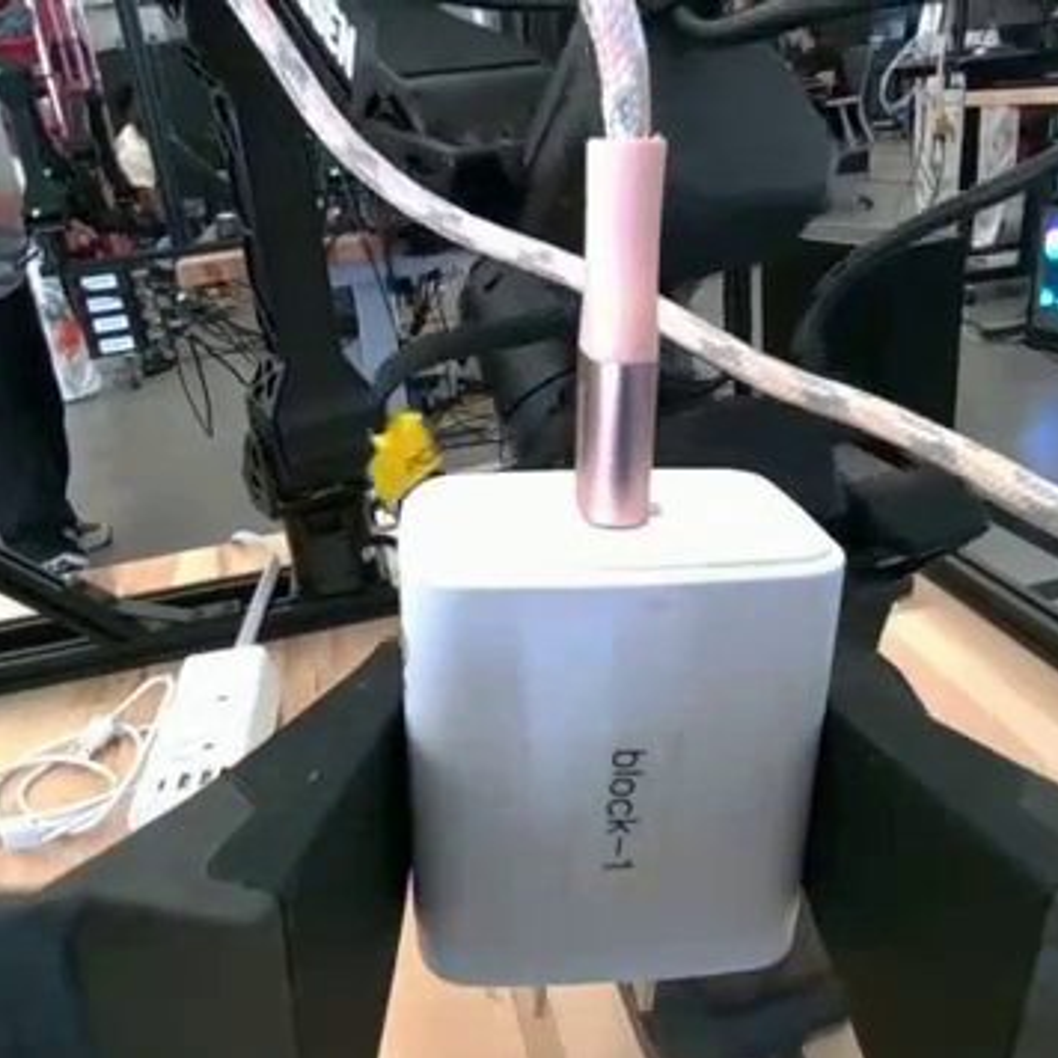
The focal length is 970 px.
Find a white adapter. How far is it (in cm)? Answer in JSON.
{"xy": [619, 652], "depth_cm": 8.3}
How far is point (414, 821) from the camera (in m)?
0.090
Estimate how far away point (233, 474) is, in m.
2.997
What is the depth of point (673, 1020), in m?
0.304
